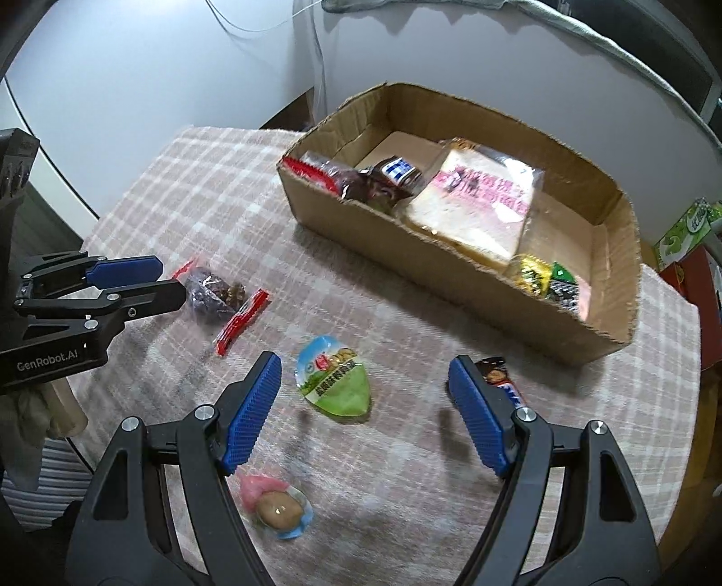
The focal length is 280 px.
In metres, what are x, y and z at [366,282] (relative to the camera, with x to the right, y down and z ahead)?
(0.003, -0.002, 0.196)

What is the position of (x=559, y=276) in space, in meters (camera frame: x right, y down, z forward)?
(0.149, -0.007, 0.172)

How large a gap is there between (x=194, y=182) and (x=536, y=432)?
35.6cm

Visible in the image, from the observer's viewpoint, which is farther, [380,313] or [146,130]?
[146,130]

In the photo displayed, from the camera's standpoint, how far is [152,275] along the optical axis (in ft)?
0.510

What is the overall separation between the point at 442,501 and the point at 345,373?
0.102m

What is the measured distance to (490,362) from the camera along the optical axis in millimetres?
157

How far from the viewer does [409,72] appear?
50.0 cm

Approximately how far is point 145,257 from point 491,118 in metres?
0.304

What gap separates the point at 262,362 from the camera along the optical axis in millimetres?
103

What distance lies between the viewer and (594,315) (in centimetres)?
15.5

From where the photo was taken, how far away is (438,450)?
142 millimetres

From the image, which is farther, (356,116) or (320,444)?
(356,116)

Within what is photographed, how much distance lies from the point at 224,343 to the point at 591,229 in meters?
0.337

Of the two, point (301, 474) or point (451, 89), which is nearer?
point (301, 474)

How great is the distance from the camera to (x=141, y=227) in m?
0.240

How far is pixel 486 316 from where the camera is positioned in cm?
16.8

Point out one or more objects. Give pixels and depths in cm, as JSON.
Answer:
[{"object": "green packet", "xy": [336, 381], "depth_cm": 14.8}]
